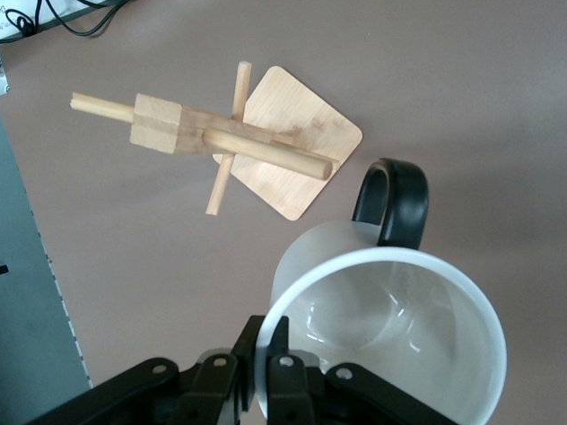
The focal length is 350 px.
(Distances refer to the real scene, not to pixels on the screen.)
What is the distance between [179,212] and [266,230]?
141 mm

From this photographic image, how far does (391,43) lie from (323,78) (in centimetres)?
9.7

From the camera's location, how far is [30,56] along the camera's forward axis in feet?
1.82

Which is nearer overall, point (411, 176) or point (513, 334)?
point (411, 176)

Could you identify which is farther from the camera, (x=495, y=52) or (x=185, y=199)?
(x=185, y=199)

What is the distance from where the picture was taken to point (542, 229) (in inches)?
17.70

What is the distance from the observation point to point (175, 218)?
550 mm

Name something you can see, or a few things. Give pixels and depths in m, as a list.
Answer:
- cup (393, 339): 0.196 m
- rack (266, 149): 0.180 m

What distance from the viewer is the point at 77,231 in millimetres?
588

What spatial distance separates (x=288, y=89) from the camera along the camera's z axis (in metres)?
0.48

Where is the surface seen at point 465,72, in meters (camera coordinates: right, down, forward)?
(0.231, -0.179, 0.439)

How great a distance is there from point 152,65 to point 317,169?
0.46m

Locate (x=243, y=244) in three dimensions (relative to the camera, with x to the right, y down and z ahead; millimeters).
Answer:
(-61, 49, 534)

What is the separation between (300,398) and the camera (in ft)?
0.30

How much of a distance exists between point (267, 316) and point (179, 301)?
18.87 inches

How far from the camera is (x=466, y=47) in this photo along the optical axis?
0.43 meters

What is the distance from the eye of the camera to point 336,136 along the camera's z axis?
0.47 metres
